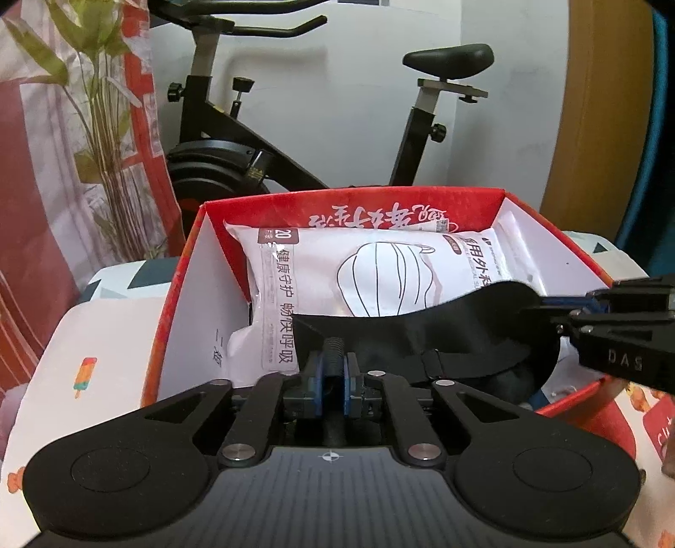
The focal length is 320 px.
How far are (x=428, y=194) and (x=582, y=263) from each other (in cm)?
15.2

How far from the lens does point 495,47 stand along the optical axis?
62.8 cm

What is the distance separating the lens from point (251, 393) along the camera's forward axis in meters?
0.083

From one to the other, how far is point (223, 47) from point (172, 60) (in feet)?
0.547

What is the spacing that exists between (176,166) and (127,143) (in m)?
0.261

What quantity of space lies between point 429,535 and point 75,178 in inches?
19.87

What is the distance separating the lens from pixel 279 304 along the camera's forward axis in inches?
7.73

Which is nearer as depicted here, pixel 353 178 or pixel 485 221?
pixel 485 221

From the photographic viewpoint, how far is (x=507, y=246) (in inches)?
10.93

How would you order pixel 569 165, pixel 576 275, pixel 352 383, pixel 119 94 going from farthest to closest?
pixel 569 165 > pixel 119 94 > pixel 576 275 > pixel 352 383

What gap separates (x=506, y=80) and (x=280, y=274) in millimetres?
870

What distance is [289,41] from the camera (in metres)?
0.761

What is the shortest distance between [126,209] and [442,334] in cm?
54.4

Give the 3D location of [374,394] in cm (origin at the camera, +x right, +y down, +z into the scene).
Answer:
(1.3, 3.5, 9.5)

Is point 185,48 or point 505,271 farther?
point 185,48

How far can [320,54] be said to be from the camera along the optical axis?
0.799m

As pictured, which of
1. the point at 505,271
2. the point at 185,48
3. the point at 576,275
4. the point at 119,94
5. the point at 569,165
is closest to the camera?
the point at 576,275

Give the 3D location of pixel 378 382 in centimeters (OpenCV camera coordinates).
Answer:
(1.5, 3.2, 9.8)

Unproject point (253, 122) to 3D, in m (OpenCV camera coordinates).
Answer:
(-0.255, -0.523, 0.904)

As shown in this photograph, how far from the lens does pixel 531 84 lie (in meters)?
0.544

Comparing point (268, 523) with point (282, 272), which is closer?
point (268, 523)

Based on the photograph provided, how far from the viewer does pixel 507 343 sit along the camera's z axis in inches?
6.95

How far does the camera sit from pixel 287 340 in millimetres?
189
